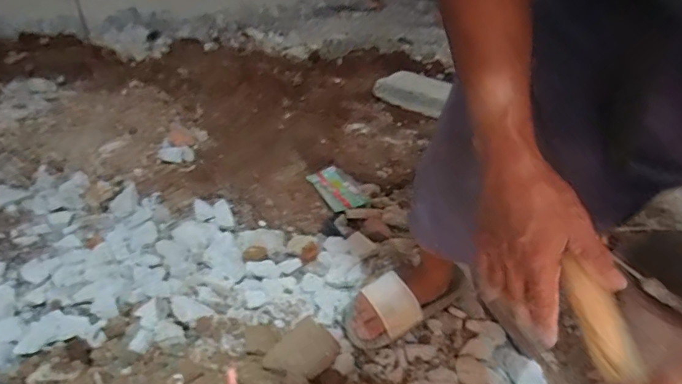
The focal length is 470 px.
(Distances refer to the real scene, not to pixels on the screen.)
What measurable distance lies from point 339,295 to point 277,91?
1076mm

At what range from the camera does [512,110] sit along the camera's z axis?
362mm

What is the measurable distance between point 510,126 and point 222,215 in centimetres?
82.0

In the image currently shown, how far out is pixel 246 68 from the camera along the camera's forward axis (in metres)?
2.025

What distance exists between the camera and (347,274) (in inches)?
39.01

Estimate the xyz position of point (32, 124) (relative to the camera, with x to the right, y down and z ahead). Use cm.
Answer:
(-96.9, -21.3, 146.8)

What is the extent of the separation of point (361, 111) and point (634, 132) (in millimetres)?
1292

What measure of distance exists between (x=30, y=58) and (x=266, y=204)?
157.7 cm

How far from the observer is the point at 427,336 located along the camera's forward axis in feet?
2.857

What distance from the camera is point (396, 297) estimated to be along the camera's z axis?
32.37 inches

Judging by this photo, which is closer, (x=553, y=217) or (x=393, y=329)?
(x=553, y=217)

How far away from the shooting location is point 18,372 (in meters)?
0.772

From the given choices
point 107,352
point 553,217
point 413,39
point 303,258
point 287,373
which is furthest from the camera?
point 413,39

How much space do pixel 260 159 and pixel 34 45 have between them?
1538 mm

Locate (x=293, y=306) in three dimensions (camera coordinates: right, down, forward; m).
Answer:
(-0.092, 0.222, 0.910)

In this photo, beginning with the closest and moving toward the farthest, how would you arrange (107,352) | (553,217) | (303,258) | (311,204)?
(553,217), (107,352), (303,258), (311,204)

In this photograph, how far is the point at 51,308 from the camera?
856 millimetres

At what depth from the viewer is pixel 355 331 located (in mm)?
832

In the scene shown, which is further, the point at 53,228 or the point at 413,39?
the point at 413,39

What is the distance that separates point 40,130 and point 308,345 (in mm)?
1192

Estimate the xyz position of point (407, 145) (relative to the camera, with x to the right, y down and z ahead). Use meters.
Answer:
(0.209, -0.148, 1.485)

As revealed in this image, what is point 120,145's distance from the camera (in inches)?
54.52

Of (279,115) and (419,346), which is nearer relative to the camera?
(419,346)
